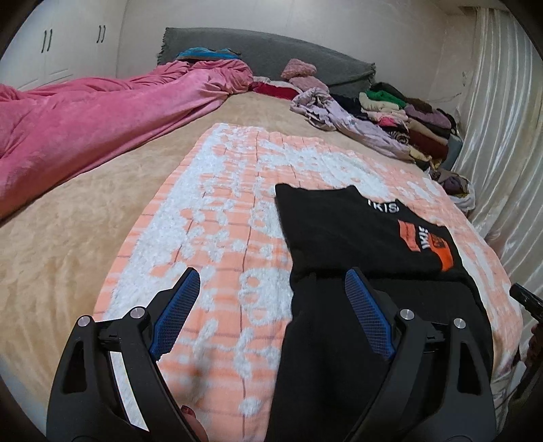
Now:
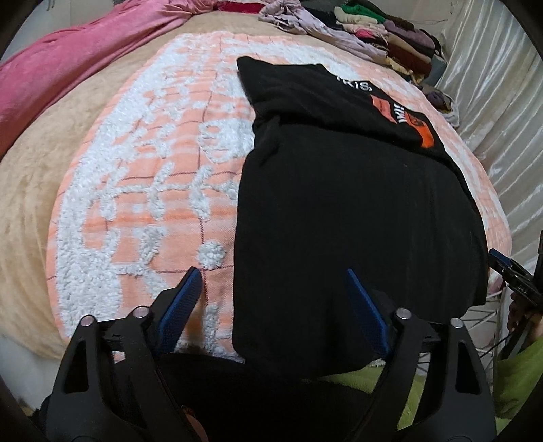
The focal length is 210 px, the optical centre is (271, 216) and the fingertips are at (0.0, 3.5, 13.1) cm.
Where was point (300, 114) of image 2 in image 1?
[334, 270]
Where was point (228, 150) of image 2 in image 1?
[268, 310]
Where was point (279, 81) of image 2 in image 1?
[316, 223]
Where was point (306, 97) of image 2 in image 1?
[341, 247]
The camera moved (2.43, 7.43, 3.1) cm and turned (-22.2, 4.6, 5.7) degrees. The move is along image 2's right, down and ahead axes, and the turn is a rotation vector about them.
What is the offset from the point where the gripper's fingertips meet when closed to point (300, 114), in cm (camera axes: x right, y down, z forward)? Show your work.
In image 1: (334, 270)
Lens distortion: too large to triangulate
Depth ~ 20.7 cm
Right of the camera ~ 3.1 cm
Down from the camera ~ -11.0 cm
From the fingertips = (right, down, depth) - fingertips = (3.1, -11.0, 20.7) - (0.0, 3.5, 13.1) = (3.1, -14.5, 7.6) cm
Between the fingers? no
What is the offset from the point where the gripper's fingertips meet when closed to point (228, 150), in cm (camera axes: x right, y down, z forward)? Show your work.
In image 1: (268, 310)
Lens distortion: too large to triangulate
Depth ~ 18.2 cm
Right of the camera ~ -3.9 cm
Down from the camera ~ -6.1 cm
From the fingertips = (right, down, depth) - fingertips = (-3.9, -6.1, 18.2) - (0.0, 3.5, 13.1) = (-3.9, -9.6, 5.1) cm
Between the fingers? no
